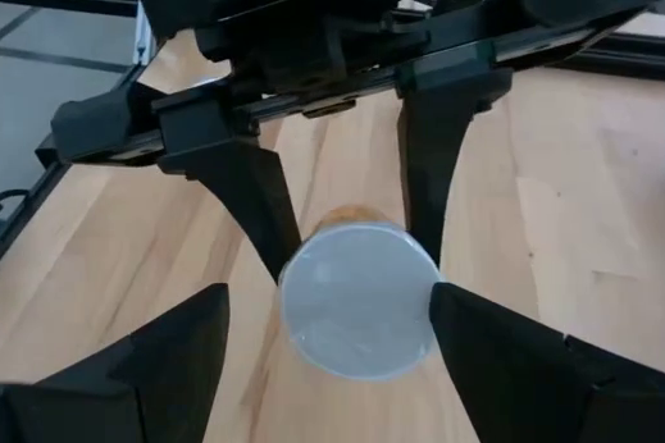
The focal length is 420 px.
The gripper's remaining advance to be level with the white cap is 0.5 centimeters.
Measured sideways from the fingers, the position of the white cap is 0.8 centimeters right.
